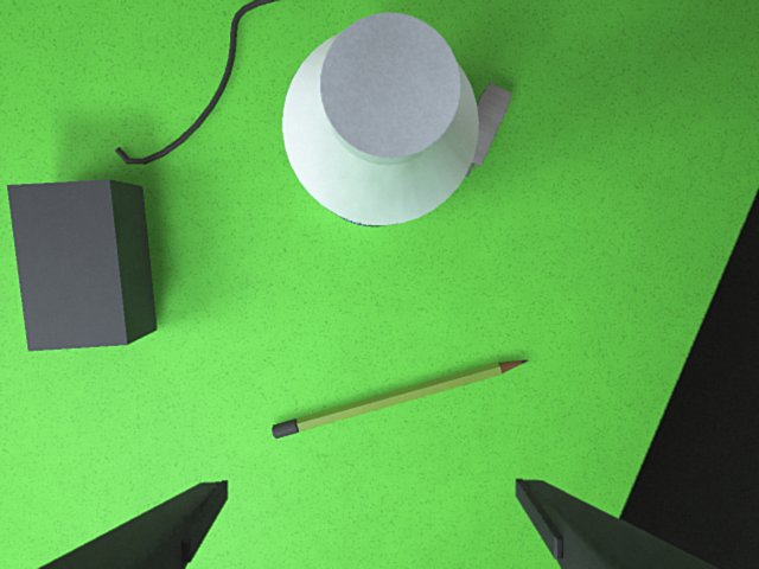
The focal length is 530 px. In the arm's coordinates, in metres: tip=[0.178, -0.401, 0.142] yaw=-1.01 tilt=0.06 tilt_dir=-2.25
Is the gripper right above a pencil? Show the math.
Pencil: at (393, 398)
Going straight down, the gripper lands at: (365, 361)
Offset right in the picture: about 0.013 m
Offset up in the picture: about -0.017 m
Picture right, in the arm's axes = (cos(yaw), sin(yaw)) = (cos(-1.01), sin(-1.01)) = (0.532, -0.847)
Picture up, in the arm's axes = (-sin(yaw), cos(yaw)) = (0.847, 0.532)
Move = offset right * picture right + offset up * picture up = 0.013 * (0.532, -0.847) + (-0.017) * (0.847, 0.532) = (-0.007, -0.020) m
Target = tip + move = (0.178, -0.401) + (-0.007, -0.020) = (0.171, -0.421) m
Length of the move = sqrt((-0.007)^2 + (-0.020)^2) = 0.021 m
Lined up (within 0.02 m)? 0.021 >= 0.02, so no
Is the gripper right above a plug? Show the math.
Plug: at (490, 120)
Going straight down, the gripper lands at: (365, 361)
Offset right in the picture: about 0.057 m
Offset up in the picture: about 0.118 m
Picture right, in the arm's axes = (cos(yaw), sin(yaw)) = (cos(-1.01), sin(-1.01)) = (0.532, -0.847)
Picture up, in the arm's axes = (-sin(yaw), cos(yaw)) = (0.847, 0.532)
Move = offset right * picture right + offset up * picture up = 0.057 * (0.532, -0.847) + 0.118 * (0.847, 0.532) = (0.130, 0.014) m
Target = tip + move = (0.178, -0.401) + (0.130, 0.014) = (0.308, -0.387) m
Length of the move = sqrt(0.130^2 + 0.014^2) = 0.131 m
Lined up (within 0.02 m)? 0.131 >= 0.02, so no
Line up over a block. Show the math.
Block: at (82, 263)
Going straight down, the gripper lands at: (365, 361)
Offset right in the picture: about -0.119 m
Offset up in the picture: about 0.051 m
Picture right, in the arm's axes = (cos(yaw), sin(yaw)) = (cos(-1.01), sin(-1.01)) = (0.532, -0.847)
Picture up, in the arm's axes = (-sin(yaw), cos(yaw)) = (0.847, 0.532)
Move = offset right * picture right + offset up * picture up = -0.119 * (0.532, -0.847) + 0.051 * (0.847, 0.532) = (-0.020, 0.128) m
Target = tip + move = (0.178, -0.401) + (-0.020, 0.128) = (0.158, -0.273) m
Length of the move = sqrt((-0.020)^2 + 0.128^2) = 0.130 m
Lined up before moving (within 0.02 m)? 0.130 >= 0.02, so no
